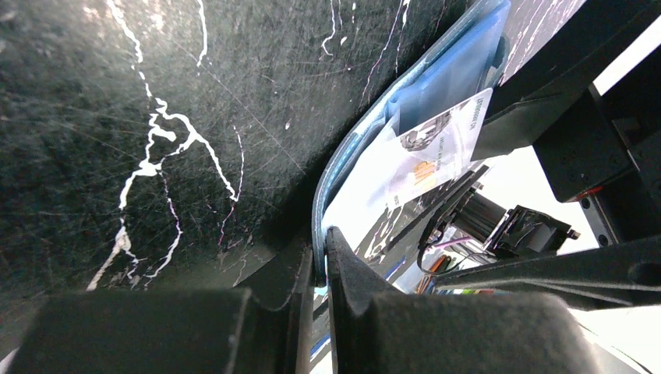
Looking at this photo, what's the depth of the surface at (x=573, y=188)? Give it in millimeters. Use a full sentence. -> The z-distance from the camera to the surface at (x=573, y=188) is 165 mm.
which one is more distant the surface at (x=144, y=81) or the surface at (x=328, y=125)
Use a full sentence. -> Of the surface at (x=144, y=81) and the surface at (x=328, y=125), the one farther from the camera is the surface at (x=328, y=125).
Find out if the surface at (x=414, y=29) is farther than 300 mm from the camera
Reply YES or NO. -> NO.
I want the one farther from the camera, the surface at (x=22, y=333) or the surface at (x=242, y=180). Use a full sentence. -> For the surface at (x=22, y=333) versus the surface at (x=242, y=180), the deeper object is the surface at (x=242, y=180).
Find the depth of the surface at (x=540, y=132). Give it in millimeters. Use a full sentence. -> The distance between the lens and the surface at (x=540, y=132) is 169 mm.
